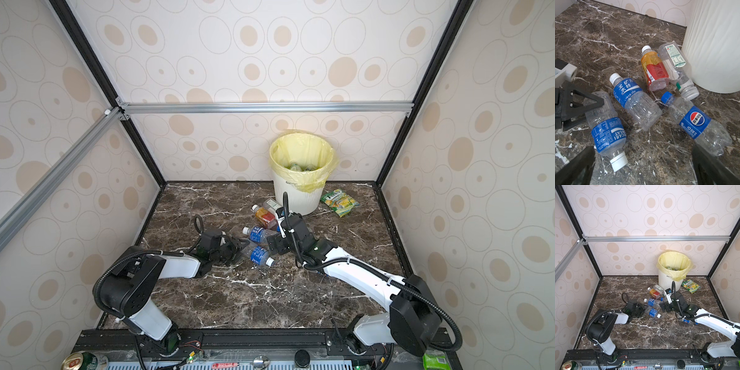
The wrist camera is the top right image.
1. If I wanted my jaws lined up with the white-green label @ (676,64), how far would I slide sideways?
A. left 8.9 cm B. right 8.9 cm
B.
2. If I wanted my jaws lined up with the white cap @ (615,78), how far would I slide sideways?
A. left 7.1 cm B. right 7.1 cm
A.
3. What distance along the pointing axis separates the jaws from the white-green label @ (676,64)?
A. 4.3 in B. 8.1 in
B.
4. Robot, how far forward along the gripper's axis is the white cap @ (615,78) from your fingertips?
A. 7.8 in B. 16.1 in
A.
